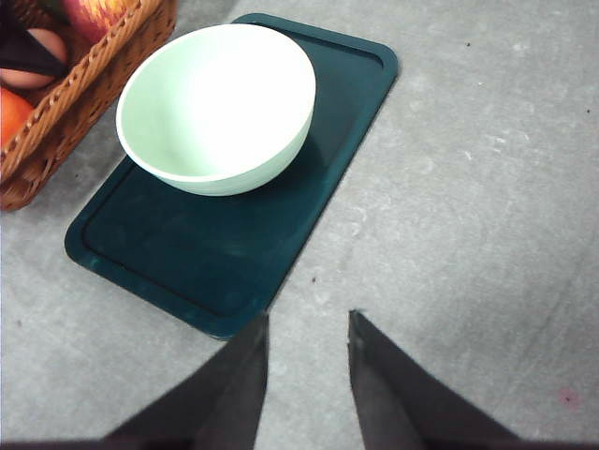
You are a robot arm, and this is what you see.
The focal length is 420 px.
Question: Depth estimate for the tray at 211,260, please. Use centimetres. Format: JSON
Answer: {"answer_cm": 29.2}

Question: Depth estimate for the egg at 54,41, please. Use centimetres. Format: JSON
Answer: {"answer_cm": 36.1}

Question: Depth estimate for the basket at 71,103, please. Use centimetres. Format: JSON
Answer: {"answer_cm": 30.3}

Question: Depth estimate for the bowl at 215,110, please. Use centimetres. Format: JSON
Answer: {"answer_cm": 32.8}

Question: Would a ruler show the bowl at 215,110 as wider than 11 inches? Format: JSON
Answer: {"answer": false}

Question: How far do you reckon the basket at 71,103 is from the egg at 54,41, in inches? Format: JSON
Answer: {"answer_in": 4.0}

